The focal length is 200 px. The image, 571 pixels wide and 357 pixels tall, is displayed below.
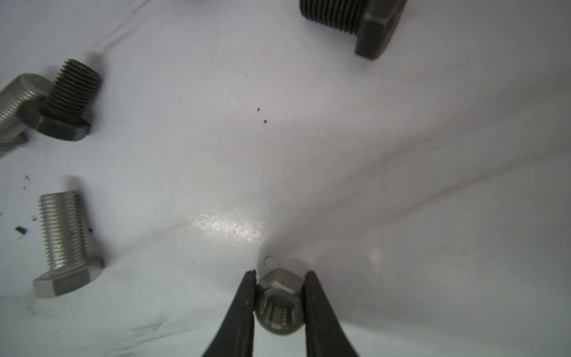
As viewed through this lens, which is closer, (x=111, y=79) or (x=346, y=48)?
(x=346, y=48)

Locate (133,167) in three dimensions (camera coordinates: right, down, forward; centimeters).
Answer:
(-7.7, 0.0, 10.7)

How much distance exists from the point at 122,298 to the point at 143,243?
4.1 centimetres

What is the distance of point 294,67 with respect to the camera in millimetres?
84

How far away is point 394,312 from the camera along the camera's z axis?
0.094 meters

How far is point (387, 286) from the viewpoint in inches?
3.63

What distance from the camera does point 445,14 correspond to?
72mm

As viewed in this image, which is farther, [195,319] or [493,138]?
[195,319]

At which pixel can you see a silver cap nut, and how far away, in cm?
[279,304], 9.5 cm

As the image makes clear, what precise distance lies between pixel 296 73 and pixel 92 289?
0.173 metres

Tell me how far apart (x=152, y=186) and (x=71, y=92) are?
0.053 m

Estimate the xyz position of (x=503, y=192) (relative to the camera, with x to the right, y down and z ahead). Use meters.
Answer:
(0.088, 0.009, 0.077)

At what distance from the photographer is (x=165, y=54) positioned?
0.306 ft

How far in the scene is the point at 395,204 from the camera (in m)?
0.086

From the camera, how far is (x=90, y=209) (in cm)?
11.7

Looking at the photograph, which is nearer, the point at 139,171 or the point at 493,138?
the point at 493,138

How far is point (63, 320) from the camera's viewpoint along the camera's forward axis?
0.137 meters

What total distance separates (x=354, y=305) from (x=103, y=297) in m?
0.150
